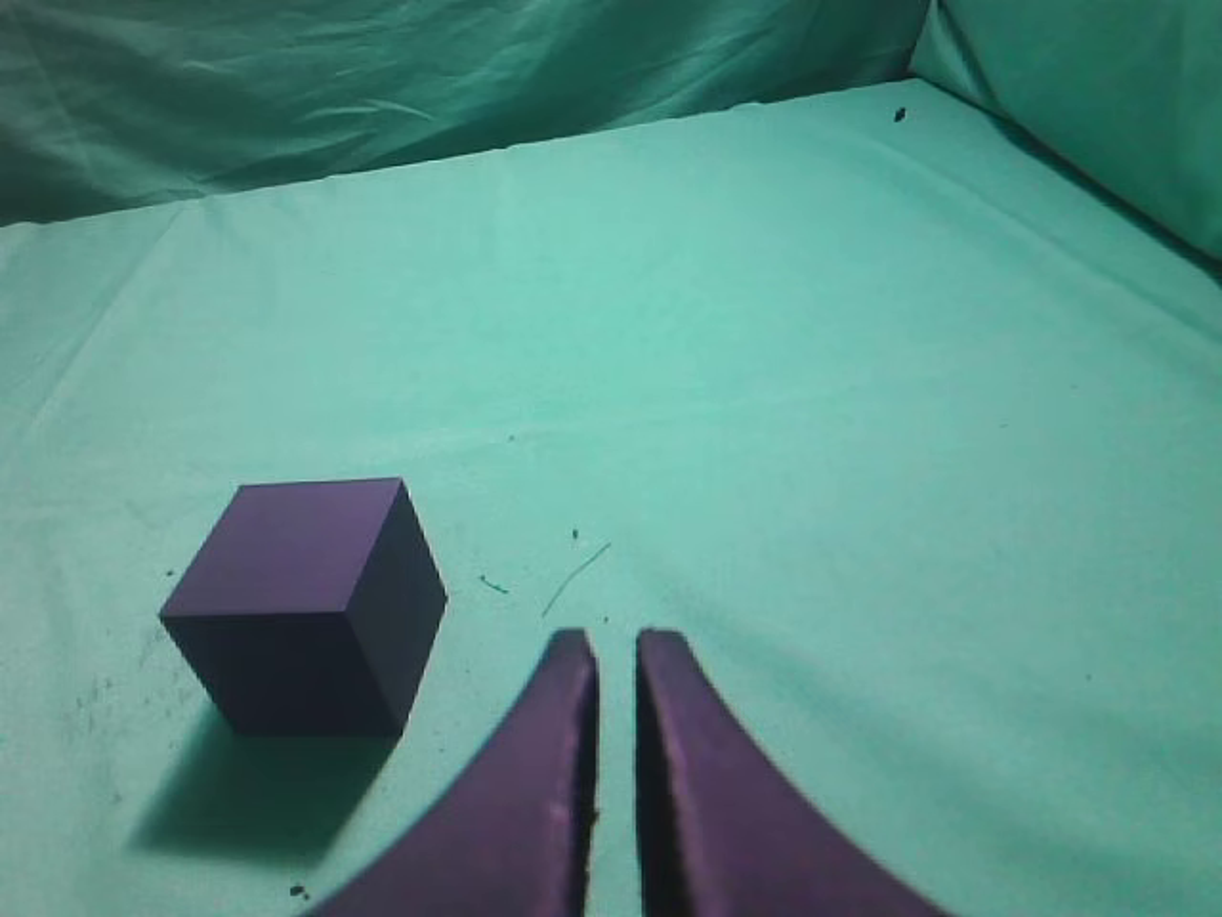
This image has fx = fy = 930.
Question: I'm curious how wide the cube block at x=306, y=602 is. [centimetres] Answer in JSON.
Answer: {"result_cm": 8.7}

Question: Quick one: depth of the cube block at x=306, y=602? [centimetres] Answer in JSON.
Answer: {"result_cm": 24.6}

